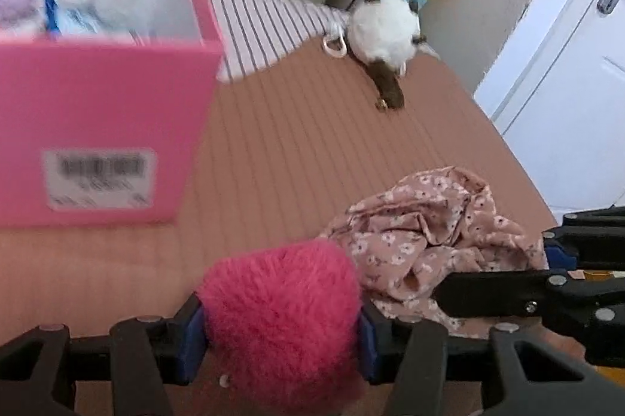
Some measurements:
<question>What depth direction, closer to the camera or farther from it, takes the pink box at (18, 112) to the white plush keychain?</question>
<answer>farther</answer>
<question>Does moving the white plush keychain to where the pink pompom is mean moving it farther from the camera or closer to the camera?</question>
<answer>closer</answer>
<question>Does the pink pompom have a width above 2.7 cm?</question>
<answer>yes</answer>
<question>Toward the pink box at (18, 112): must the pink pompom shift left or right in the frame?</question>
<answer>left</answer>
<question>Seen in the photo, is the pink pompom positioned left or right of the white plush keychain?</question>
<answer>left</answer>
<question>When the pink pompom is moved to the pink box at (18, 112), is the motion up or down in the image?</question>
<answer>up</answer>
